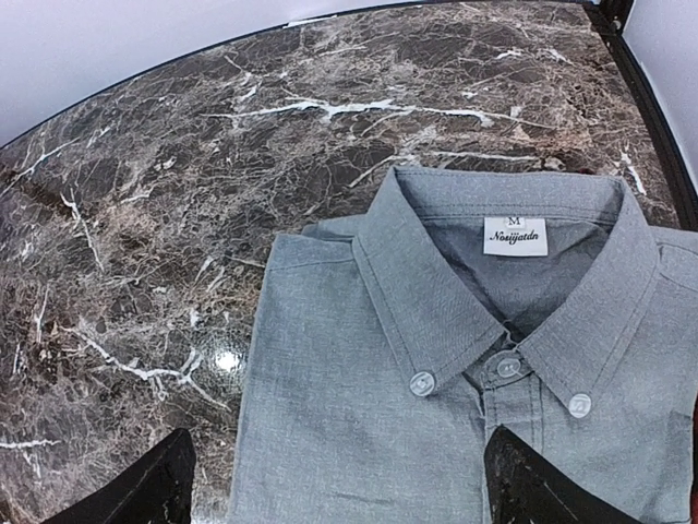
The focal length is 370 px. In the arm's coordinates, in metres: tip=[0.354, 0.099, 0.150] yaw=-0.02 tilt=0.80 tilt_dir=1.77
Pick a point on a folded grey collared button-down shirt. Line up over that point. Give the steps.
Folded grey collared button-down shirt: at (360, 415)
Where the gripper would land: (379, 424)
Error right in the picture ≈ -0.010 m
Error up in the picture ≈ 0.005 m
Picture right, in the arm's axes = (cos(yaw), sin(yaw)) = (cos(-0.02), sin(-0.02)) = (1.000, -0.020)
Picture up, in the arm's axes = (-sin(yaw), cos(yaw)) = (0.020, 1.000)
Move = error right × picture right + error up × picture up = -0.010 × (1.000, -0.020) + 0.005 × (0.020, 1.000) = (-0.010, 0.005) m
Goal = tip + move = (0.354, 0.099) + (-0.010, 0.005) = (0.344, 0.104) m
Length of the move = √((-0.010)² + 0.005²) = 0.011 m
Lined up already (within 0.02 m)? 0.011 < 0.02, so yes
